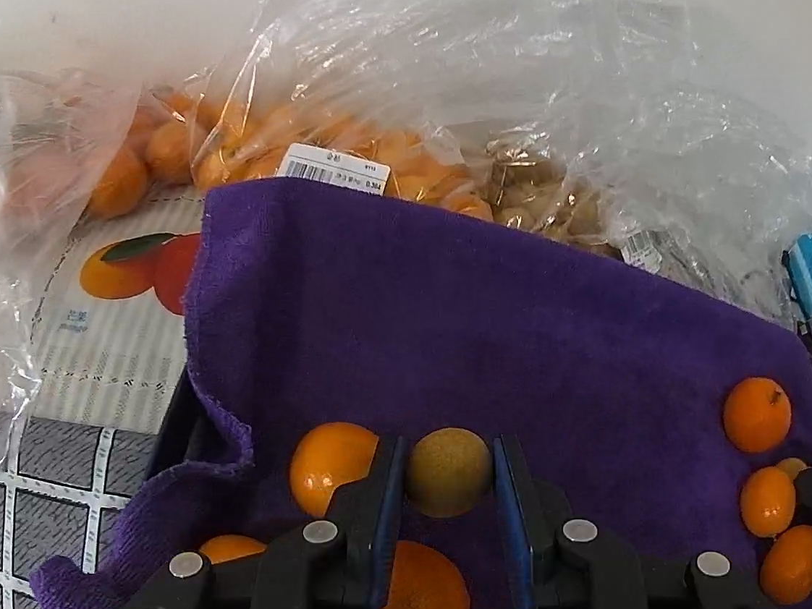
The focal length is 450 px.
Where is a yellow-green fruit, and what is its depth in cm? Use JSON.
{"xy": [449, 476], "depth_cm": 10.6}
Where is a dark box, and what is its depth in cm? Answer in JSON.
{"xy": [173, 432], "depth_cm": 11.0}
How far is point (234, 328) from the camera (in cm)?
13.7
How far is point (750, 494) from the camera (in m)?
0.174
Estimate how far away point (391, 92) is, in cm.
21.8
